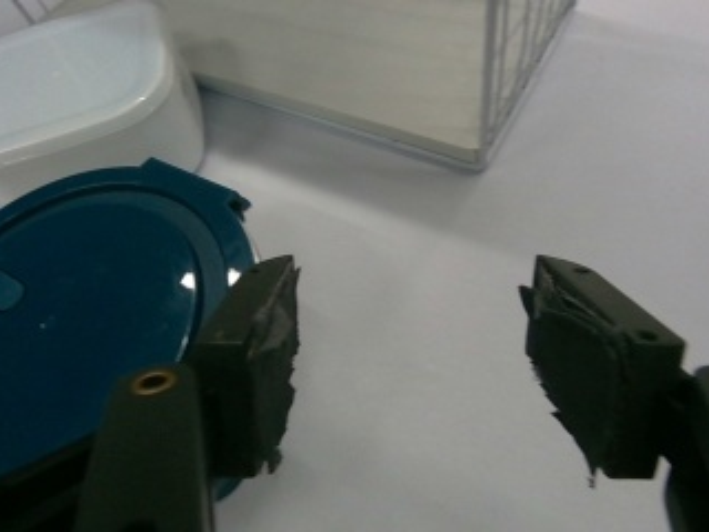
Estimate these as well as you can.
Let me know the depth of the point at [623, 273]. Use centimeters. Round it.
22
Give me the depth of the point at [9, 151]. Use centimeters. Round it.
24
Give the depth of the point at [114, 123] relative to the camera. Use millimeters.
240
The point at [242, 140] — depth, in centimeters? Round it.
31
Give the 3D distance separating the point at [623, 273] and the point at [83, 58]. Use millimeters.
303
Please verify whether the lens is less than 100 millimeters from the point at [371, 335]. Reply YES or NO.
NO
